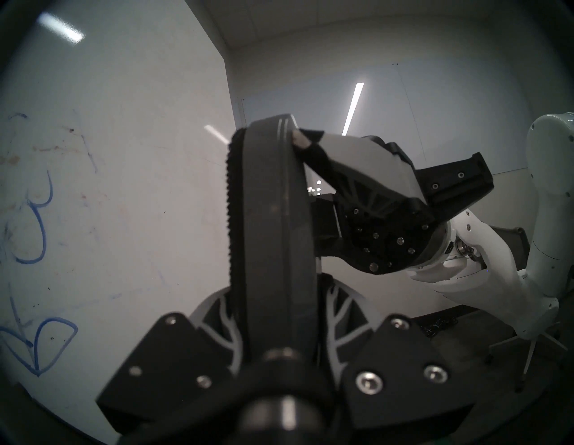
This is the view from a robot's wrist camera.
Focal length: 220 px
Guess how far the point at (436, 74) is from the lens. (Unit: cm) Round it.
174 cm.
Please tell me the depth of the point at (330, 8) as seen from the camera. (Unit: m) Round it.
1.71 m.
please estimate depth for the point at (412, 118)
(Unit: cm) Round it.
180 cm.
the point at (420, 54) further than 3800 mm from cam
No.
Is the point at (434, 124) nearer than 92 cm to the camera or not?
No.
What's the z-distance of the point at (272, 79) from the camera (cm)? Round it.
203 cm.
